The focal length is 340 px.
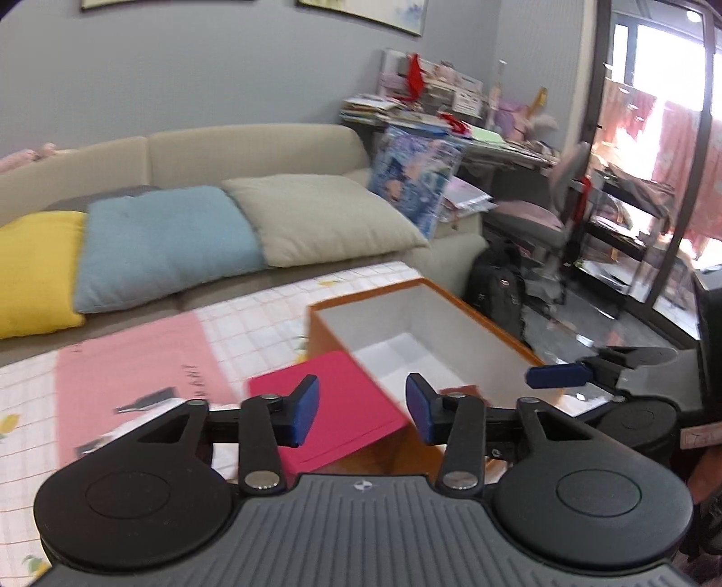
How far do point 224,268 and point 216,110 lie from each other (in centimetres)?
98.6

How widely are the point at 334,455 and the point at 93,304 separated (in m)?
0.541

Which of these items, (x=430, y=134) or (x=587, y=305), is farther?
(x=587, y=305)

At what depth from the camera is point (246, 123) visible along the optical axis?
50.99 inches

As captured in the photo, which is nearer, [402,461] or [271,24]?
[402,461]

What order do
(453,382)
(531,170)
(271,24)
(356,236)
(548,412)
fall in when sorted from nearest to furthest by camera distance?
(548,412) < (453,382) < (356,236) < (271,24) < (531,170)

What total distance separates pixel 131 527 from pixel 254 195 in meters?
0.854

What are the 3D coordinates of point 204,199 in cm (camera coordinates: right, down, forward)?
(-39.2, -25.0, 73.7)

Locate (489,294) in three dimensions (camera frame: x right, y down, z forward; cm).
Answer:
(39.3, -2.2, 100.2)

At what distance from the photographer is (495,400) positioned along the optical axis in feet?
1.550

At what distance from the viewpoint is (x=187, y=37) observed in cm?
91.4

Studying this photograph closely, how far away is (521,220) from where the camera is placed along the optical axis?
1.452 metres

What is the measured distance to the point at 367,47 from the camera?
1.400 meters

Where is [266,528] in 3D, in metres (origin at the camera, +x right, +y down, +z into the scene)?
(-0.017, 0.038, 0.046)

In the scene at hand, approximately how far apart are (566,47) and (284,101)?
1.842 m

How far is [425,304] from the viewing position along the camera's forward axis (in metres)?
0.560

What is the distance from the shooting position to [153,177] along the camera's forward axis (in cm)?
99.8

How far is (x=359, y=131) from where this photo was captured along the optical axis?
1534mm

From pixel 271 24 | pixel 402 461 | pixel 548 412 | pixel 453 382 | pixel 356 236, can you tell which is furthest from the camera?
pixel 271 24

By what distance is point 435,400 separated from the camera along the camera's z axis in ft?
0.352

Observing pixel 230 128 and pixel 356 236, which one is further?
pixel 230 128

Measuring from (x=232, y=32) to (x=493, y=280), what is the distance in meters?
1.455

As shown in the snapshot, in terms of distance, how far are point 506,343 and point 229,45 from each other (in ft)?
4.966
